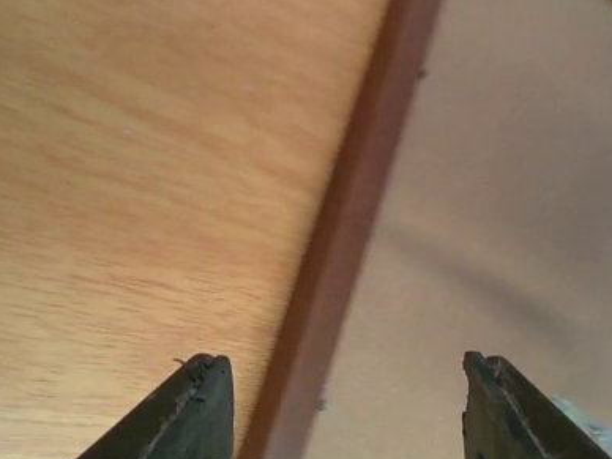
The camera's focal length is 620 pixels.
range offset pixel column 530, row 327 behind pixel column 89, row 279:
9.7 centimeters.
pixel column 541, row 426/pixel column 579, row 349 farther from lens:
Pixel column 579, row 349.
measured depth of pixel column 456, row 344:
25.6 centimeters.
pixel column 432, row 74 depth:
24.6 centimeters.
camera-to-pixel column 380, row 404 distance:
23.7 centimeters.
